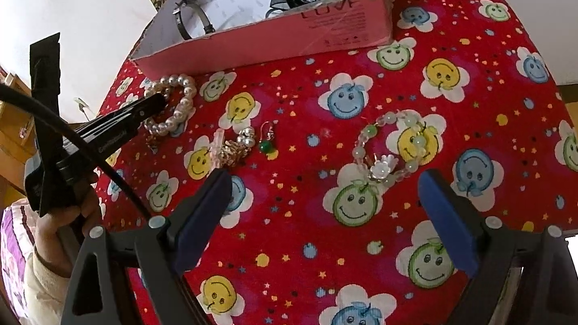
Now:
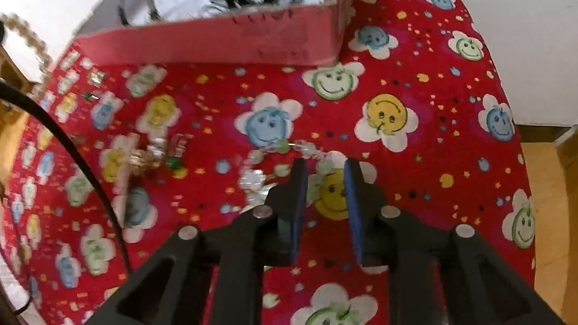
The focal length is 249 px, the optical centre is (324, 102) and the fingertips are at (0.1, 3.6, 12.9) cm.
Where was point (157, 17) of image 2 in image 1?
[212, 30]
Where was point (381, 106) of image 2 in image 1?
[437, 68]
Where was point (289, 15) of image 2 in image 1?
[349, 4]
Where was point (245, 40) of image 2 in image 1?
[312, 33]
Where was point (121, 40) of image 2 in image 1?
[188, 52]
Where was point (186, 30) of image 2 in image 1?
[256, 32]
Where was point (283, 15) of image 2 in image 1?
[344, 5]
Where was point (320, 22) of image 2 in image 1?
[375, 7]
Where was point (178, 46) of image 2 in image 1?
[247, 48]
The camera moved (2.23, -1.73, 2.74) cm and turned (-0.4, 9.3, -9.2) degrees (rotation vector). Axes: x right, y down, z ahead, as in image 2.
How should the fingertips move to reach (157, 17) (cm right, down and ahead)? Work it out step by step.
In image 1: (212, 30)
Lens distortion: too large to triangulate
Depth by eye ≈ 21.1 cm
Right of the camera ≈ -17.8 cm
Down from the camera ≈ -9.1 cm
Offset = (right, down, depth) − fingertips = (-17.8, -9.1, 21.1) − (0.1, 3.6, 12.9) = (-17.9, -12.7, 8.2) cm
Would closing now pinch that exact spot? no
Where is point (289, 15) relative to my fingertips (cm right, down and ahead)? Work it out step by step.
In image 1: (349, 4)
Lens distortion: too large to triangulate
Depth by eye ≈ 13.9 cm
Right of the camera ≈ -2.0 cm
Down from the camera ≈ -5.1 cm
Offset = (right, down, depth) − fingertips = (-2.0, -5.1, 13.9) − (0.1, 3.6, 12.9) = (-2.1, -8.7, 1.0) cm
Would closing now pinch that exact spot? no
